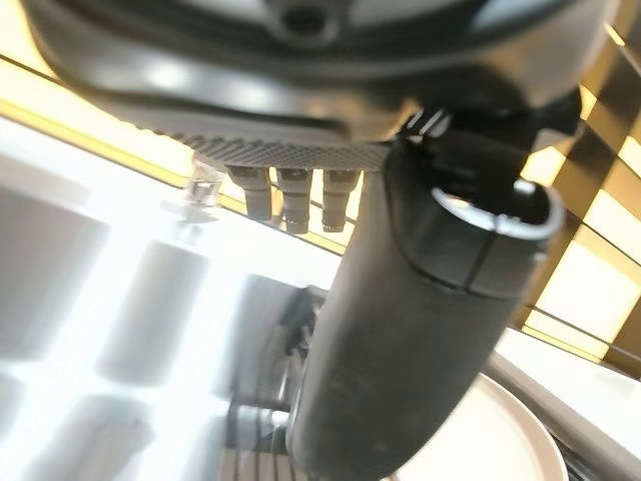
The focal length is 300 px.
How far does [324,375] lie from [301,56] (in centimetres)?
7.2

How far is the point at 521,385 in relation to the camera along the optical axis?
1.095 feet

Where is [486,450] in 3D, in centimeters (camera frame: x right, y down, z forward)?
(13.4, 17.0, 27.2)

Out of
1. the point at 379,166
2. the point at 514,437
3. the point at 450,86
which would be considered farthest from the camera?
the point at 514,437

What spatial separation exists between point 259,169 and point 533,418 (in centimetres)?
33.7

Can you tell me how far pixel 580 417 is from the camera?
284mm

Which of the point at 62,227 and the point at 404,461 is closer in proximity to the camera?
the point at 404,461

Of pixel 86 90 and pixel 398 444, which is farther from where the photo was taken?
pixel 398 444

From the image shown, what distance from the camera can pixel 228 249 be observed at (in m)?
0.365

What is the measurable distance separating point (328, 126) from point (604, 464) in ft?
1.175

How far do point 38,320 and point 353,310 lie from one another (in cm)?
40.2

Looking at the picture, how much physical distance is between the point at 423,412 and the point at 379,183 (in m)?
0.052

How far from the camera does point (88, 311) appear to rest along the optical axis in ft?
1.081

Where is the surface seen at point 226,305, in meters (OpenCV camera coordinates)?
(-0.130, 0.058, 0.370)

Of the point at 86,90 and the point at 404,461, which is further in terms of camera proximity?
the point at 404,461

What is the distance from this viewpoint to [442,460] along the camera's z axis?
0.257 meters

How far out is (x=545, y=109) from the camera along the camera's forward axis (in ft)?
0.152

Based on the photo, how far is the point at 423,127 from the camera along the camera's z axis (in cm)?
4.9

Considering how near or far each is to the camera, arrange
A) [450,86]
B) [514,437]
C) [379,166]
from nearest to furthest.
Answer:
[450,86]
[379,166]
[514,437]

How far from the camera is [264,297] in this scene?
383 millimetres

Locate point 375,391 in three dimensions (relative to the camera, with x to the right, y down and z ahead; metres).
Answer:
(0.010, 0.032, 0.073)

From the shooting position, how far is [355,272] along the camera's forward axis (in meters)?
0.064

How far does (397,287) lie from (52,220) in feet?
1.236
